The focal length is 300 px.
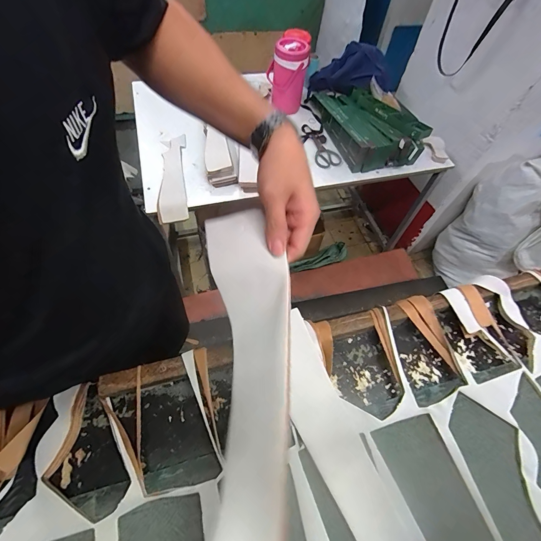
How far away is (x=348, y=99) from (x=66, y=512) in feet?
5.06

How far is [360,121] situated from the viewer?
1260 mm

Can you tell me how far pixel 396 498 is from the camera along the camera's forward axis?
37.3cm

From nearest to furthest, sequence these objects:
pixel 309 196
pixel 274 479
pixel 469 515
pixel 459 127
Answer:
1. pixel 274 479
2. pixel 309 196
3. pixel 469 515
4. pixel 459 127

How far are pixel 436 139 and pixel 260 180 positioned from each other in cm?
123.2

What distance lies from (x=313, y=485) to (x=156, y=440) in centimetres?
21.5

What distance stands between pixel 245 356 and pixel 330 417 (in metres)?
0.18

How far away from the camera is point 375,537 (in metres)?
0.35

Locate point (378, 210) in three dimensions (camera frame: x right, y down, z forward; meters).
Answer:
(0.662, -0.370, 1.855)

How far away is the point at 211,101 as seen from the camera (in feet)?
1.15

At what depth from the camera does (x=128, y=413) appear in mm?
427

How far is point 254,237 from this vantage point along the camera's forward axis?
0.34 meters

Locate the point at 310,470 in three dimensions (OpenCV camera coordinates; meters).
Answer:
(0.051, 0.252, 0.382)

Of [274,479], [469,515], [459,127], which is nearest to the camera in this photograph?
[274,479]

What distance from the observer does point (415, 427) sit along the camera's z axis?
0.42m

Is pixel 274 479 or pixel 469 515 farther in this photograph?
pixel 469 515

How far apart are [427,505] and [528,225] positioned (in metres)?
1.47

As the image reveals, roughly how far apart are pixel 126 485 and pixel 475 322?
0.57 m

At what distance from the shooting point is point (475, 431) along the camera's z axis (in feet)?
1.38

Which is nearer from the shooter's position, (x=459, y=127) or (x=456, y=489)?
(x=456, y=489)

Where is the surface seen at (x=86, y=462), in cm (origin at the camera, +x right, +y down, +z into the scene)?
(-24.0, 25.0, 39.5)

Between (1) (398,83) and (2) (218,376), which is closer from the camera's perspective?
(2) (218,376)

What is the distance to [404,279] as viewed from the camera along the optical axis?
1.65m
